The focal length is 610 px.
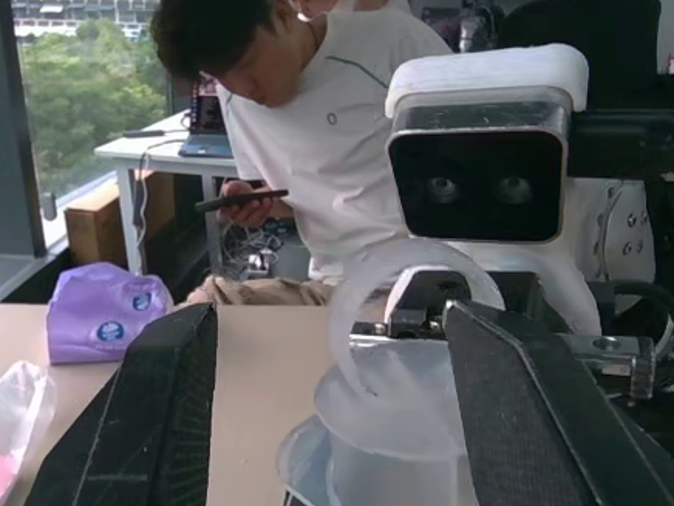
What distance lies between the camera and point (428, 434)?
124 mm

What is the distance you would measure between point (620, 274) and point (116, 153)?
114.6cm

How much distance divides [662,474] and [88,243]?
135.7cm

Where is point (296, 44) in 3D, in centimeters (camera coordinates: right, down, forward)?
(-6.2, -31.2, 95.6)

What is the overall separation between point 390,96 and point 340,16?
87.7 cm

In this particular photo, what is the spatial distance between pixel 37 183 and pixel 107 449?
4.654 ft

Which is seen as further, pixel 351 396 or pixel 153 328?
pixel 351 396

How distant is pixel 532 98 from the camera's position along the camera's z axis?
0.468 ft

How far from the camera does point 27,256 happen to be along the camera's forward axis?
124.9 cm

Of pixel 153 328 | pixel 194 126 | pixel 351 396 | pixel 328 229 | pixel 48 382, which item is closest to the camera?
pixel 153 328

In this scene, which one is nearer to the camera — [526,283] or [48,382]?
[526,283]

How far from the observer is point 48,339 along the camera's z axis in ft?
1.783

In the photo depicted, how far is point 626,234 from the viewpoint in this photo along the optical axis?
0.815 feet

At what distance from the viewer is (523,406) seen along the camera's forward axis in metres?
0.072

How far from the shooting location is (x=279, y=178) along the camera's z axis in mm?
999

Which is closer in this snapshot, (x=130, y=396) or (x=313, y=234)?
(x=130, y=396)

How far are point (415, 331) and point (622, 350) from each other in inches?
1.85

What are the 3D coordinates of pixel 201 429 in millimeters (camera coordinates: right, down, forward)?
(-17, 23, 79)

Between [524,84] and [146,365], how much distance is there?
0.349ft

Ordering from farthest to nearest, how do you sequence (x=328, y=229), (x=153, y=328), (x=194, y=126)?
1. (x=194, y=126)
2. (x=328, y=229)
3. (x=153, y=328)

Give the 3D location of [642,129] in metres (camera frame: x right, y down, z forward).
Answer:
(0.069, -0.028, 0.151)

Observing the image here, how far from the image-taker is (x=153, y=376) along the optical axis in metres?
0.071

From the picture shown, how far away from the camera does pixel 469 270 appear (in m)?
0.157
